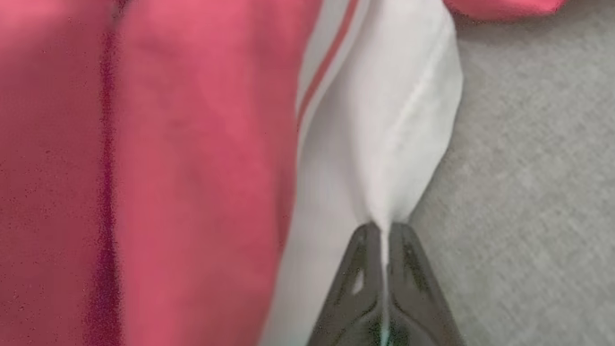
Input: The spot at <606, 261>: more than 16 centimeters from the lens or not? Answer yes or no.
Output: No
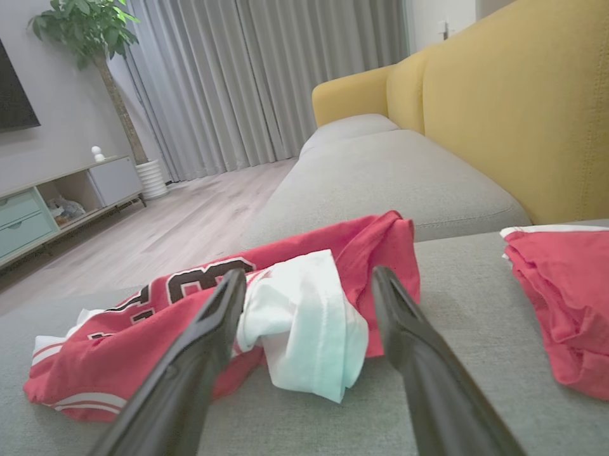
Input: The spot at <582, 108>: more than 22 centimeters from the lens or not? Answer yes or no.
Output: Yes
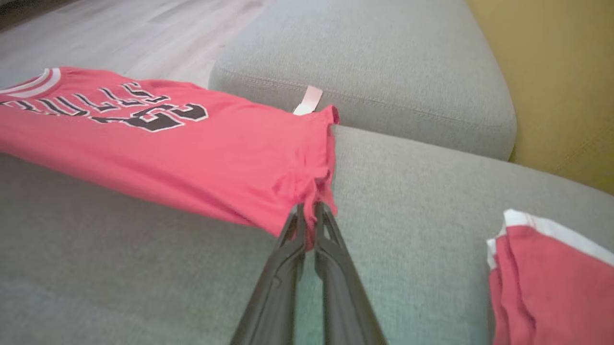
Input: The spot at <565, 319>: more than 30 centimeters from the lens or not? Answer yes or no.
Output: No
